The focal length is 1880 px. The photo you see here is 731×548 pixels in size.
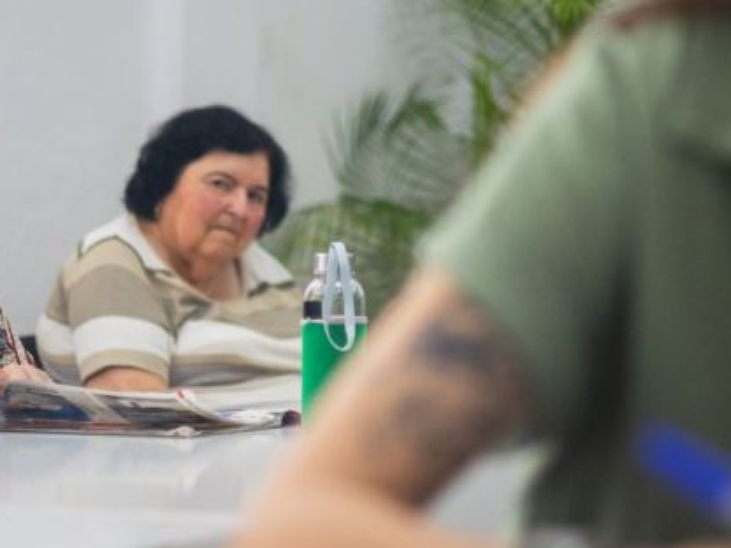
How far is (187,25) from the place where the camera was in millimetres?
5363

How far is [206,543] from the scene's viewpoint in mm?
1425

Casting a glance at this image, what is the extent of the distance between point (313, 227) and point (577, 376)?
4.70 metres

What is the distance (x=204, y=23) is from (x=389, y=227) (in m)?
0.81

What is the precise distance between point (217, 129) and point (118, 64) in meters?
1.29

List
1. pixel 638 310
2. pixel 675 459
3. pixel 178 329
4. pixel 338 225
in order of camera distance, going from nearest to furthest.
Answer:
1. pixel 675 459
2. pixel 638 310
3. pixel 178 329
4. pixel 338 225

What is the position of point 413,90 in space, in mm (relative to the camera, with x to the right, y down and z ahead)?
(156, -596, 6082)

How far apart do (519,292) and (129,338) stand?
263 cm

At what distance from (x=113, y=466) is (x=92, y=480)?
0.60 feet

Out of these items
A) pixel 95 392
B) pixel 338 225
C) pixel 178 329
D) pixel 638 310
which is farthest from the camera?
pixel 338 225

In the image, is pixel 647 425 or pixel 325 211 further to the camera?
pixel 325 211

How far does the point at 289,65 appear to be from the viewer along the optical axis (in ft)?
18.9

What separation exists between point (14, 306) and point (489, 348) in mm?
4186

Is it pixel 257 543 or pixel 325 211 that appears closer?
pixel 257 543

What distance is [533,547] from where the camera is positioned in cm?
79

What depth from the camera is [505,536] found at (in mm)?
955

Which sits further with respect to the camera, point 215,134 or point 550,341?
point 215,134

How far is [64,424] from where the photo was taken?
2692 millimetres

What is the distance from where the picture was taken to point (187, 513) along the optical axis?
5.34 ft

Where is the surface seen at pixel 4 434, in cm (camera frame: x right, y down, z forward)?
(-50, 22, 259)

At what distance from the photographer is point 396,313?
93 cm

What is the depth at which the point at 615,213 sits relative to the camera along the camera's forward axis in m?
0.93

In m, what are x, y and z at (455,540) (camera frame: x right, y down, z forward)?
(0.04, 0.12, 0.81)
